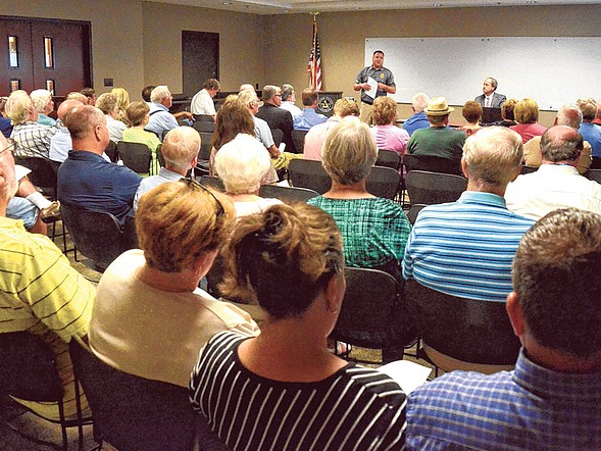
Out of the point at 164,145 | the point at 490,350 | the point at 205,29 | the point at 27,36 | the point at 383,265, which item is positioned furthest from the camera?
the point at 205,29

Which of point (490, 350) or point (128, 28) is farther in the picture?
point (128, 28)

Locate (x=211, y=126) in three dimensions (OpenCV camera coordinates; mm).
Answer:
(-1171, -1317, 8446)

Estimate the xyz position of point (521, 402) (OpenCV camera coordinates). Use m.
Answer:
(0.39, 0.31, 1.10)

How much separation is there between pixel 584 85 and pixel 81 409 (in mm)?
11061

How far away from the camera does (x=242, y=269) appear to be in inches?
51.0

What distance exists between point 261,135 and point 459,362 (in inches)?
151

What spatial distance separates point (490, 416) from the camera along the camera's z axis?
1116 millimetres

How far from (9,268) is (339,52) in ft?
42.0

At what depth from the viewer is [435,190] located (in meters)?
4.59

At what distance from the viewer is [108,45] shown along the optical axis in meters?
11.3

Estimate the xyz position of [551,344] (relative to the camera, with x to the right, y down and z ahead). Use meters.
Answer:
(0.44, 0.21, 1.10)

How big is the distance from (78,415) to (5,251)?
60 centimetres

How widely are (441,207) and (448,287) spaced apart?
0.34 metres

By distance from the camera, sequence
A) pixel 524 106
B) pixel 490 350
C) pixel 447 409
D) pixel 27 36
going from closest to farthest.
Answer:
1. pixel 447 409
2. pixel 490 350
3. pixel 524 106
4. pixel 27 36

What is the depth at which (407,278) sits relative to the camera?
8.18ft

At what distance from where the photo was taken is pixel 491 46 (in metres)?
11.9

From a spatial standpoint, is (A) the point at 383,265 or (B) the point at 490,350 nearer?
(B) the point at 490,350

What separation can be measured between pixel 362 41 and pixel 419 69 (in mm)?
1501

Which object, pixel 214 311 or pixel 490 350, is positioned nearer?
pixel 214 311

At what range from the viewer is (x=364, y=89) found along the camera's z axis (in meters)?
10.6

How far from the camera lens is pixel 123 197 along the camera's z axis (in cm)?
384

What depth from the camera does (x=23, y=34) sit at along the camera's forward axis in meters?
10.3
